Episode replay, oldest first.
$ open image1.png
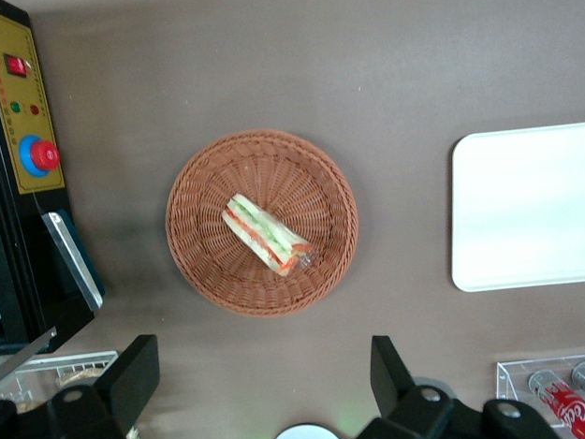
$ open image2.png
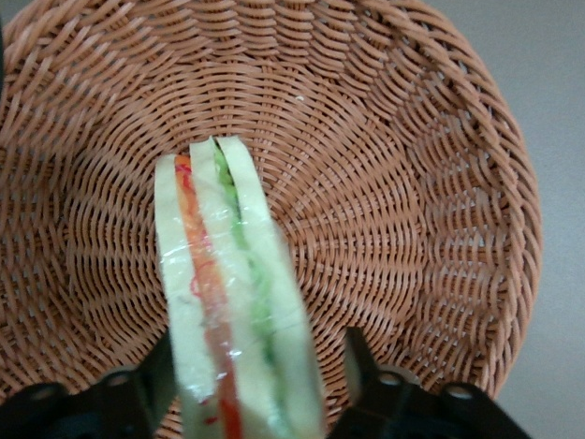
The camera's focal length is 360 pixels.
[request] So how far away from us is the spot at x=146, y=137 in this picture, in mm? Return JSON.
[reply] {"estimate_mm": 207}
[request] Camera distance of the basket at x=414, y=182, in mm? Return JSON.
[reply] {"estimate_mm": 209}
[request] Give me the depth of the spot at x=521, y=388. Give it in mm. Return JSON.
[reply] {"estimate_mm": 242}
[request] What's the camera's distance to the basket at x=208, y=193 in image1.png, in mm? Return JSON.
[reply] {"estimate_mm": 586}
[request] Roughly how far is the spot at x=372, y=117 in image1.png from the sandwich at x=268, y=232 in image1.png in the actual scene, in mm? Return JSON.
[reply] {"estimate_mm": 245}
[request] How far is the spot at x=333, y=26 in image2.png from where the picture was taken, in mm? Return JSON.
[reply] {"estimate_mm": 174}
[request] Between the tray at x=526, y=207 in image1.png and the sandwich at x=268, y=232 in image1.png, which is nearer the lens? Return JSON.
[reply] {"estimate": "sandwich"}
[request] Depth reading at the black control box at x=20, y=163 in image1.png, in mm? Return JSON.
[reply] {"estimate_mm": 480}
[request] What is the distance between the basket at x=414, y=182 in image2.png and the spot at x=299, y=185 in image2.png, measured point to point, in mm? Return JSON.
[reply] {"estimate_mm": 66}
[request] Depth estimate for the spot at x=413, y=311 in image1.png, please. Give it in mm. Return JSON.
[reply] {"estimate_mm": 644}
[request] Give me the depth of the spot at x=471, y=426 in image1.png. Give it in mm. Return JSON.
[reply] {"estimate_mm": 97}
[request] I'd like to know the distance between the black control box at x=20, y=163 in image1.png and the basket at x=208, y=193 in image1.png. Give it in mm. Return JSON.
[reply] {"estimate_mm": 250}
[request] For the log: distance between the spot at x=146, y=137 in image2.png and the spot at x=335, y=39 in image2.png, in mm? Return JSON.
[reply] {"estimate_mm": 116}
